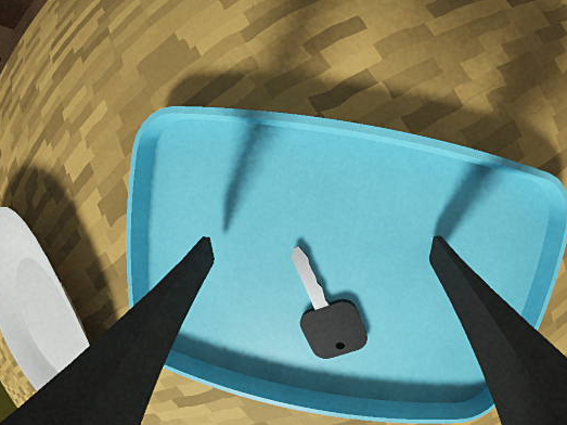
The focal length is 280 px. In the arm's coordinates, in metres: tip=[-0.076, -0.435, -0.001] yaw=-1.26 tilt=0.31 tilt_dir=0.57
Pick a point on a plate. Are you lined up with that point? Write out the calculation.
Plate: at (29, 300)
Spot straight below the gripper: (322, 246)
Offset right in the image ≈ -0.256 m
Offset up in the image ≈ -0.064 m
Image right, in the arm's axes = (cos(yaw), sin(yaw)) = (cos(-1.26), sin(-1.26)) = (0.306, -0.952)
Image up, in the arm's axes = (-sin(yaw), cos(yaw)) = (0.952, 0.306)
Move = offset right · image right + offset up · image up = -0.256 · (0.306, -0.952) + (-0.064) · (0.952, 0.306) = (-0.139, 0.224) m
New position = tip + move = (-0.076, -0.435) + (-0.139, 0.224) = (-0.215, -0.211) m
Length of the move = √((-0.139)² + 0.224²) = 0.264 m
Lined up (within 0.02 m)? 0.264 ≥ 0.02, so no
